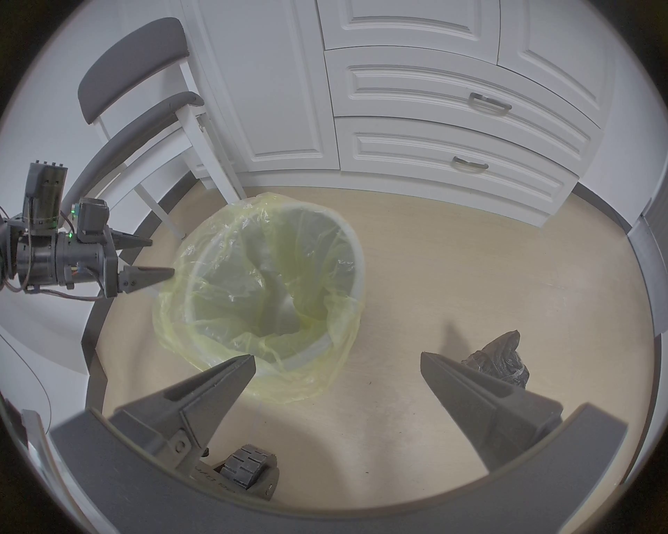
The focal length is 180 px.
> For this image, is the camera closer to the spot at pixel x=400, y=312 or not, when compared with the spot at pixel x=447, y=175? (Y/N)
Y
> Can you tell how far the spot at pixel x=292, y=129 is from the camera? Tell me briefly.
18.8 inches.
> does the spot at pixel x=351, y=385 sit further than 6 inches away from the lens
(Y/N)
Y
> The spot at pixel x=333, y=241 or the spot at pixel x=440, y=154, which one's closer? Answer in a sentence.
The spot at pixel x=333, y=241 is closer to the camera.
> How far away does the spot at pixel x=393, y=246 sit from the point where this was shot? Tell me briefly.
Roughly 18.9 inches from the viewpoint.
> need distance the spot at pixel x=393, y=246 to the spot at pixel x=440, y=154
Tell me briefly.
~12.0 inches
